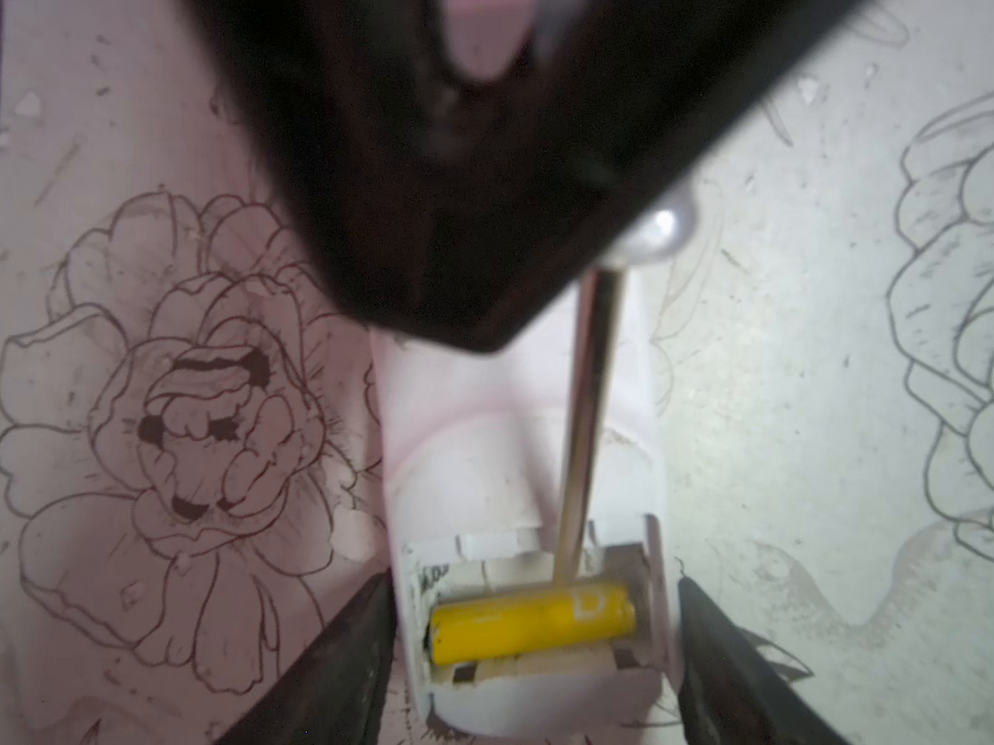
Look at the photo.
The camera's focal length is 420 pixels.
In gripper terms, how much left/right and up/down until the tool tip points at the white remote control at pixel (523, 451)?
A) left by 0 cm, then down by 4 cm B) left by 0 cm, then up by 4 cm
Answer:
B)
